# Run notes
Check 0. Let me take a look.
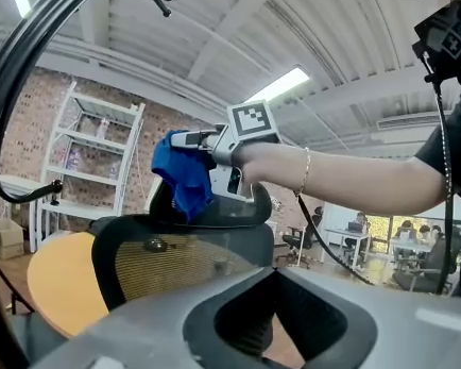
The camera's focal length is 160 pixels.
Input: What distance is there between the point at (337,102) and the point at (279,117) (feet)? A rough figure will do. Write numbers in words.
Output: four feet
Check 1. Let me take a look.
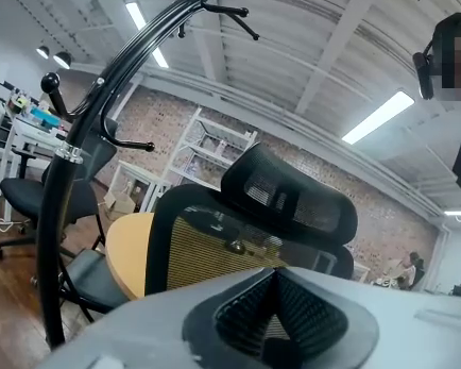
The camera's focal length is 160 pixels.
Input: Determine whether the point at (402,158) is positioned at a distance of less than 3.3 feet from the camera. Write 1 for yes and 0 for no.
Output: 0
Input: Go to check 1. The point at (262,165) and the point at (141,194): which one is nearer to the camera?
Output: the point at (262,165)
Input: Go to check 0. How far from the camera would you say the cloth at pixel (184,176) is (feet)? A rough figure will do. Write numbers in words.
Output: one foot
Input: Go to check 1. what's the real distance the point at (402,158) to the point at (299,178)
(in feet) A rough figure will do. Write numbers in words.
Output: eleven feet
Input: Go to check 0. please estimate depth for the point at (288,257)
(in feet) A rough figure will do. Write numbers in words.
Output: nine feet
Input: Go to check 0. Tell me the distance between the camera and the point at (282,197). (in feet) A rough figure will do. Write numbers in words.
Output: thirteen feet
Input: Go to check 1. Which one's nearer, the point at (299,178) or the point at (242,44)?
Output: the point at (299,178)
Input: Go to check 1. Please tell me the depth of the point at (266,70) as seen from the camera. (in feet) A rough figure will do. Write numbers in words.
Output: seven feet
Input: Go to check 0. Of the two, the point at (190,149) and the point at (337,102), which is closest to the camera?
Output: the point at (190,149)
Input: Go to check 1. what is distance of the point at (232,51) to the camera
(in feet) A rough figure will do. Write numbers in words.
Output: seven feet
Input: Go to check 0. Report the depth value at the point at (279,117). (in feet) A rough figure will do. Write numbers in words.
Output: ten feet
